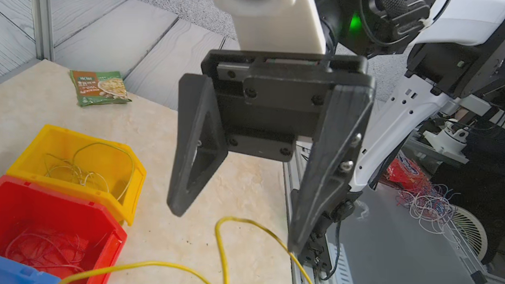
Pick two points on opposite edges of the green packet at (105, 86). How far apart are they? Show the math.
Actual size ≈ 11.7 cm
Edge pixels: (76, 88), (124, 85)
Size in the image = √((124 − 76)² + (88 − 85)²) = 48 px
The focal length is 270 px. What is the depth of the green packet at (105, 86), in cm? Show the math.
Depth = focal length × actual size / size in the image = 270 × 11.7 / 48 = 65.8 cm
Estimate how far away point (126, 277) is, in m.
0.403
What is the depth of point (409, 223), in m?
0.746
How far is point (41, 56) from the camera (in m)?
0.728
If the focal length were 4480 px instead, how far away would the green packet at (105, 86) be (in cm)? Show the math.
Depth = focal length × actual size / size in the image = 4480 × 11.7 / 48 = 1092.0 cm
